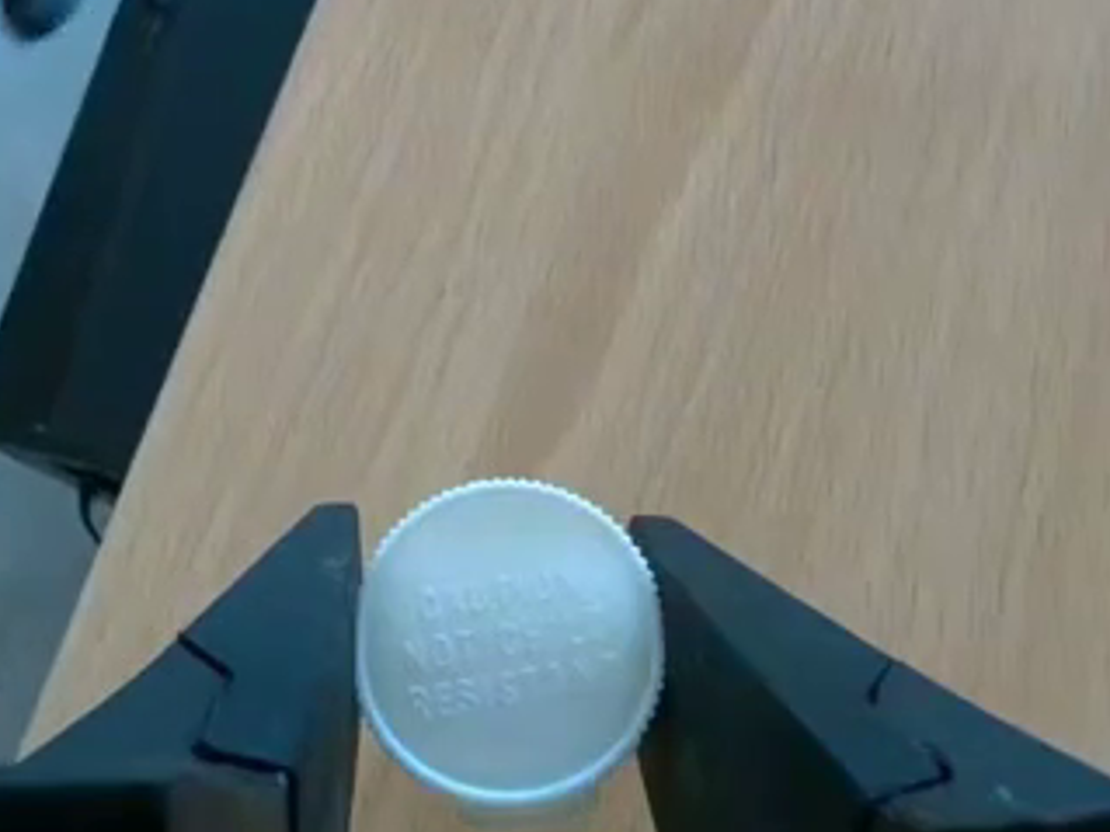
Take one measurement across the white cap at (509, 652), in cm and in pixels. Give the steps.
Real span ~ 2.8 cm
Opposite edges: (509, 478), (509, 809)
Span in pixels = 809 - 478 = 331 px
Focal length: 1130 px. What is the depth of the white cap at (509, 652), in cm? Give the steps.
Depth = focal length * real span / span in pixels = 1130 * 2.8 / 331 = 9.6 cm
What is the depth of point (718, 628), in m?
0.078
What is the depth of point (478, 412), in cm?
16.6
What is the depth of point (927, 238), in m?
0.167
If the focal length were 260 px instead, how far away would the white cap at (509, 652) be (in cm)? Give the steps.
Depth = focal length * real span / span in pixels = 260 * 2.8 / 331 = 2.2 cm
